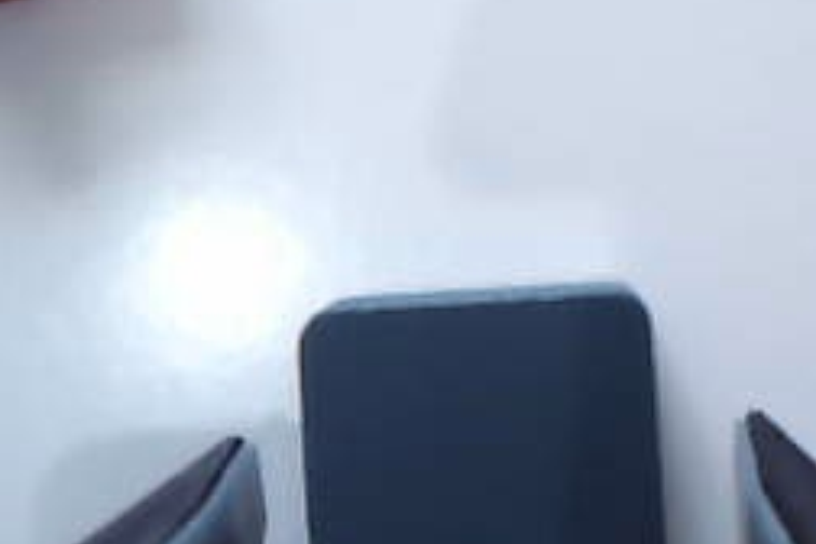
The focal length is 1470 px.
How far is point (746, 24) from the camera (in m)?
0.15
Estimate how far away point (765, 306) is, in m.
0.16
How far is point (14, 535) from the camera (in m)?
0.16
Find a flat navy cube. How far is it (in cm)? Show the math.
Pixel: (487, 471)
Opposite edges: (306, 486), (662, 463)
Span in pixels = √((662 − 306)² + (486 − 463)²) = 357 px
Physical span ≈ 3.5 cm
Distance = focal length × physical span / span in pixels = 1470 × 3.5 / 357 = 14.4 cm
